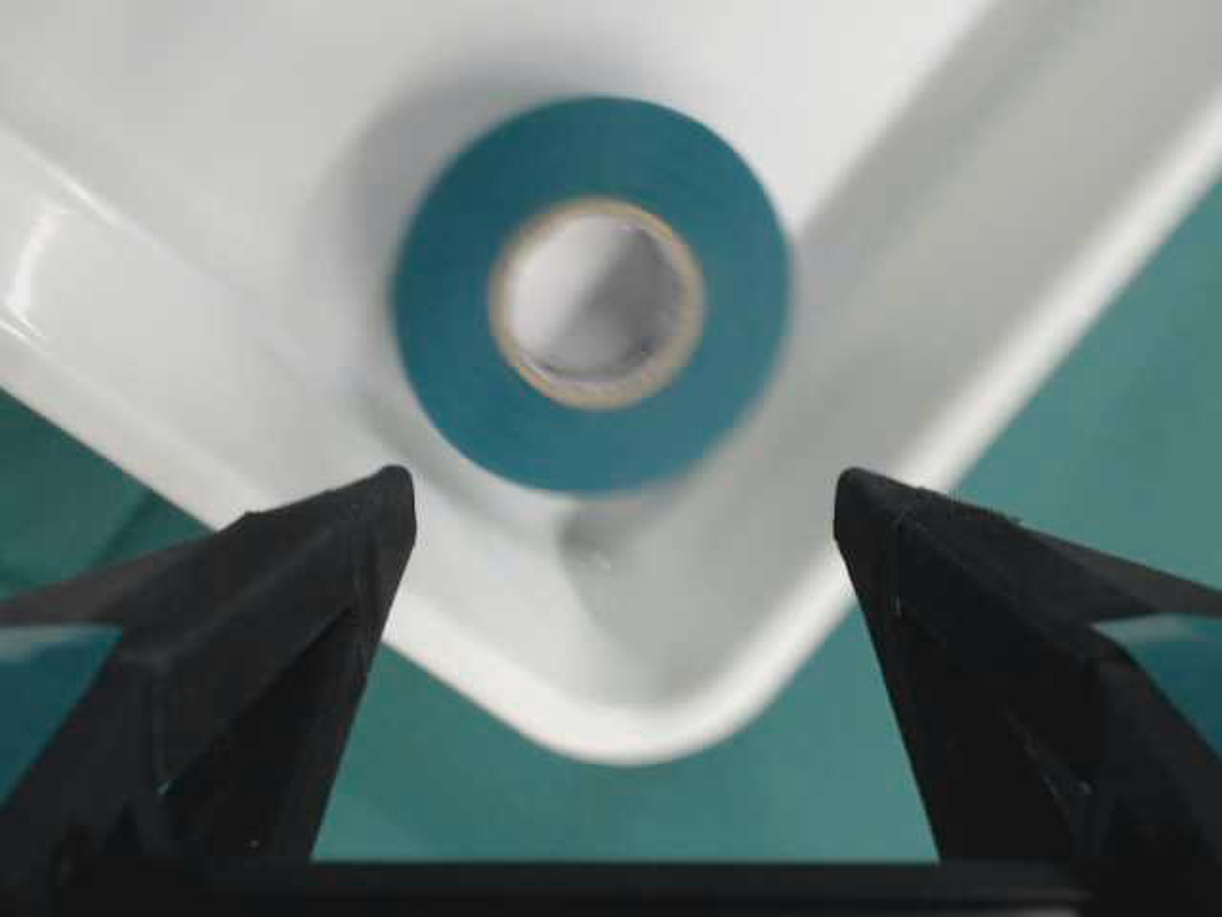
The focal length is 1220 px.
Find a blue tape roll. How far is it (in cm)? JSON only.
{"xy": [631, 151], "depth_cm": 20.8}
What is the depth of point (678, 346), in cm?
21.8
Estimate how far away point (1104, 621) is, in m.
0.10
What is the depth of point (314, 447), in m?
0.22
